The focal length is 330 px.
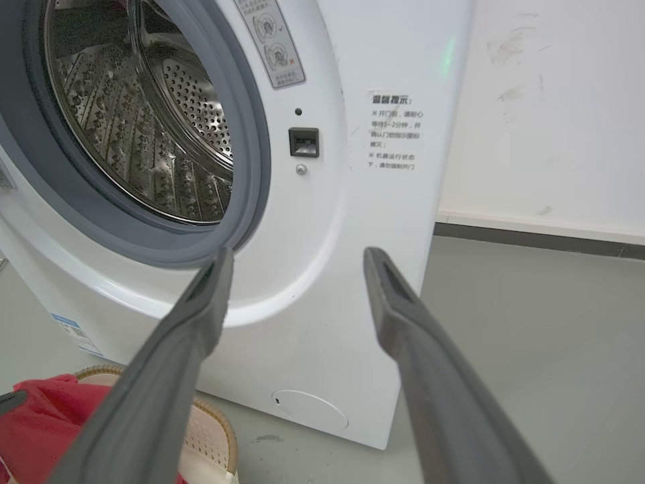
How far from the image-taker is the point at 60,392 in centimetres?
29.3

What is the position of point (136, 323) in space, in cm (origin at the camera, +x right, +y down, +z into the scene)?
(-27.7, 12.2, 46.6)

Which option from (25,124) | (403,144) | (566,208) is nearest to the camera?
(403,144)

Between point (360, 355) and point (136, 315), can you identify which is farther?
point (136, 315)

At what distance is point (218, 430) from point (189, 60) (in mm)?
653

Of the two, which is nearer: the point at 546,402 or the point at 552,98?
the point at 546,402

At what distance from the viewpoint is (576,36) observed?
604 mm

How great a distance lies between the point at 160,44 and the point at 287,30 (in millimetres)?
574

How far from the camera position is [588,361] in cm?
62.2

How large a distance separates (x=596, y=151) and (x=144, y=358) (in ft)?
2.973

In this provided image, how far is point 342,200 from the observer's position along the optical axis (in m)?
0.255

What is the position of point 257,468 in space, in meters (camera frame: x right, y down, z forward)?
(-0.100, 0.350, 0.496)

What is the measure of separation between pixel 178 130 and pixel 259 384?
56.1 cm

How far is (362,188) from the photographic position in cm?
23.7

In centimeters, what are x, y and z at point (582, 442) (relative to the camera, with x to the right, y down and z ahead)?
(39.6, 30.5, 51.3)

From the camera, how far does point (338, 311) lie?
32.6 cm

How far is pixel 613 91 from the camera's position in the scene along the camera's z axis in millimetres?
637

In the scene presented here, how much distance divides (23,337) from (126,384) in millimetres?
943

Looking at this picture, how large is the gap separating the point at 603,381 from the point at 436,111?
65.7 centimetres

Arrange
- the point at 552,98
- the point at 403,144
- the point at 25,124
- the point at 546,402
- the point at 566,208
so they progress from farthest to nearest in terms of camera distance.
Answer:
1. the point at 566,208
2. the point at 552,98
3. the point at 546,402
4. the point at 25,124
5. the point at 403,144

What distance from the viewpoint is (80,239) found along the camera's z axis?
0.417 metres

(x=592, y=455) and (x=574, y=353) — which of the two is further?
(x=574, y=353)

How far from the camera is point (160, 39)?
0.611 m
